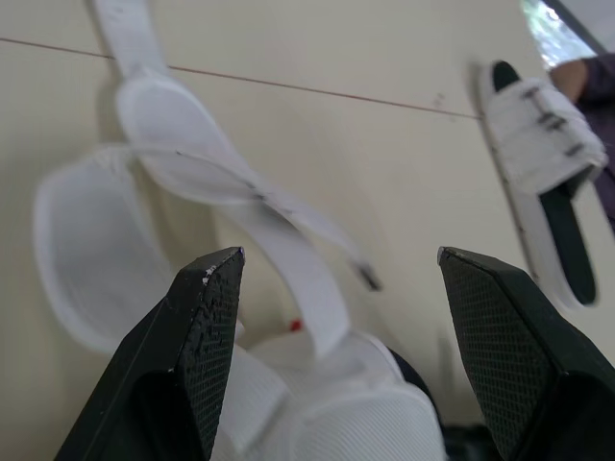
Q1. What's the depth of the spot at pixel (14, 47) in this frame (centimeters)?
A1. 15.3 centimeters

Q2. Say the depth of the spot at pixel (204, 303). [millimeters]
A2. 72 millimeters

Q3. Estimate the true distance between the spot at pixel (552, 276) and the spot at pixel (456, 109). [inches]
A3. 7.0 inches

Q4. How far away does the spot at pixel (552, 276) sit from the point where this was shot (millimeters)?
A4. 330 millimeters

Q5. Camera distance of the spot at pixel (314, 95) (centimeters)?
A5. 24.9 centimeters

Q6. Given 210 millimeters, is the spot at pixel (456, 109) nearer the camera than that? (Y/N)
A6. N

